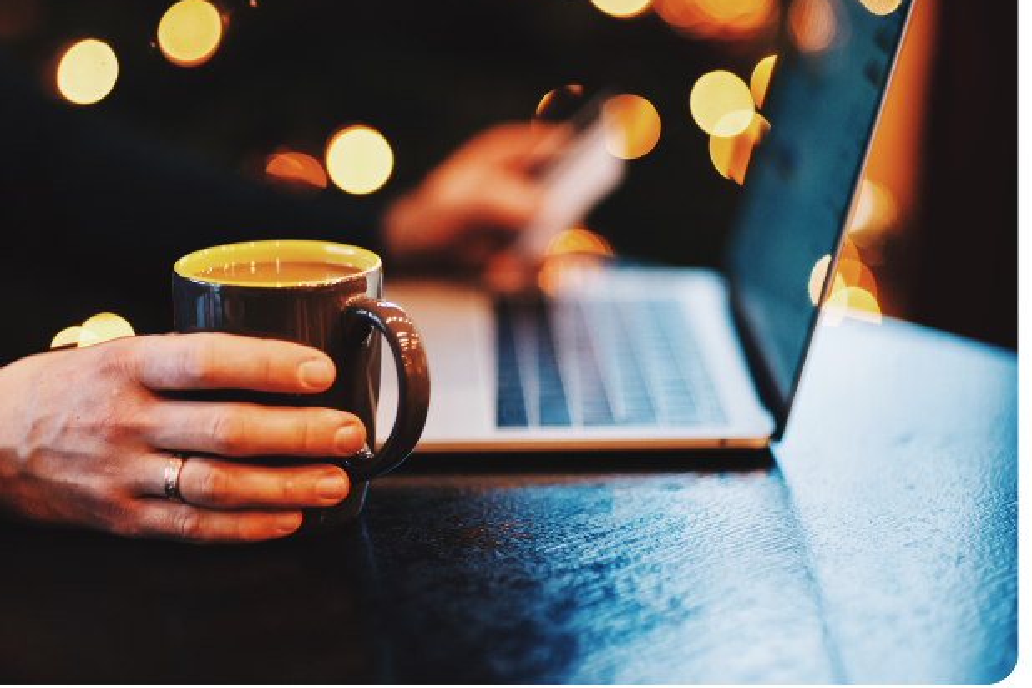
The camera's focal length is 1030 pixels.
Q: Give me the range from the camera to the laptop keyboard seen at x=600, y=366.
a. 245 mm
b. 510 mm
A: b
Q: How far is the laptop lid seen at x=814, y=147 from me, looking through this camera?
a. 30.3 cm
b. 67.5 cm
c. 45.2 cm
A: c
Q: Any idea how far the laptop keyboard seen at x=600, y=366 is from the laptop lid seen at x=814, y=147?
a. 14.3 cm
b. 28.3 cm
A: a
